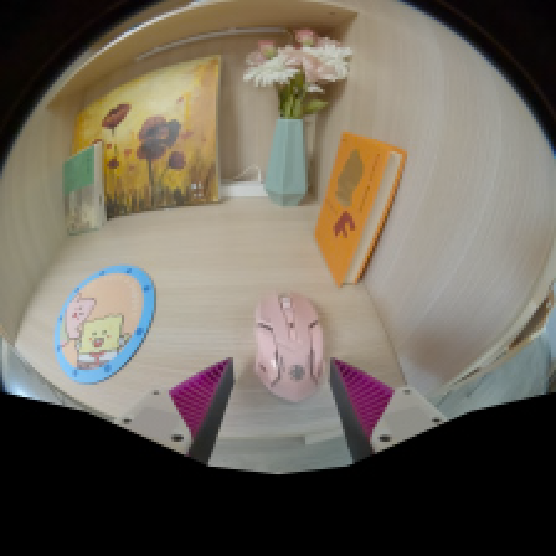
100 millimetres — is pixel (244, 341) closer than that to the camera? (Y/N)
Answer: N
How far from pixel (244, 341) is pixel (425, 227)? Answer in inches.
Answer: It's about 8.6 inches.
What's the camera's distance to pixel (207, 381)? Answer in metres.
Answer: 0.117 metres or so.
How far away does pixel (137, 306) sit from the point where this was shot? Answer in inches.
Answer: About 9.6 inches from the camera.
